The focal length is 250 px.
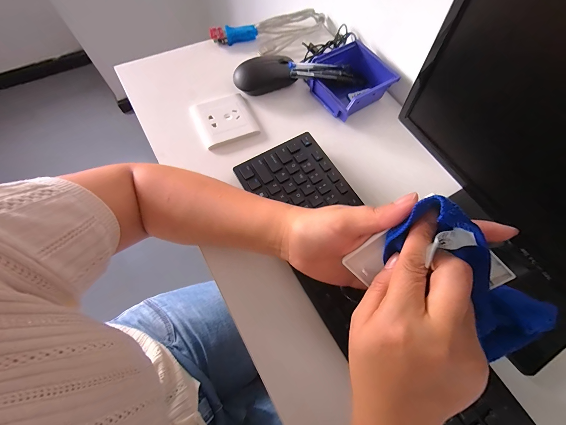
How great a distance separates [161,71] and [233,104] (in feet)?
0.481

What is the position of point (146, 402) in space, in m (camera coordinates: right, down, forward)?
(-0.138, 0.192, 0.257)

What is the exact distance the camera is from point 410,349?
151mm

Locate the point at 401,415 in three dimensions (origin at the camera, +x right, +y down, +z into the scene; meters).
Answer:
(0.077, 0.132, 0.165)

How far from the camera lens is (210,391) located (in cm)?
39.2

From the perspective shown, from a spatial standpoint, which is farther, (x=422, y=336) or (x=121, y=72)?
(x=121, y=72)

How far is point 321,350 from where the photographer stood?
0.301 m

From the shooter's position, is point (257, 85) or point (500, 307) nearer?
point (500, 307)

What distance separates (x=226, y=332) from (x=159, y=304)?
138 millimetres

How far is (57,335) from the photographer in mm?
192

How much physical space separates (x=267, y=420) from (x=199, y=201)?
39.0cm

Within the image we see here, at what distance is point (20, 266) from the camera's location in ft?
0.575

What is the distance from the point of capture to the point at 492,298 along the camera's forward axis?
0.182 m

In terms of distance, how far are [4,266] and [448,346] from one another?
0.930ft

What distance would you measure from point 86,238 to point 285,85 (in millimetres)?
366

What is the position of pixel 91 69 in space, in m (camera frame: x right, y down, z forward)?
(-1.016, -0.761, 1.351)

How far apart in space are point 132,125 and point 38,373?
1.483m

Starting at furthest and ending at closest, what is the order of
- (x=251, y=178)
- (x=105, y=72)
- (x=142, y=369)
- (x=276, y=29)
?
(x=105, y=72) → (x=276, y=29) → (x=251, y=178) → (x=142, y=369)

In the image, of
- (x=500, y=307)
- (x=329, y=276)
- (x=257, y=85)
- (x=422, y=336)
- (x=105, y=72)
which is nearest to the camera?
(x=422, y=336)

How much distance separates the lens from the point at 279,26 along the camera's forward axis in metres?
0.488

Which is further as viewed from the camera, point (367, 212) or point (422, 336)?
point (367, 212)

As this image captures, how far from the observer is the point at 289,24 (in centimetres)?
49.0

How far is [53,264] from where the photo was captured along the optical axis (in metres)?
0.193
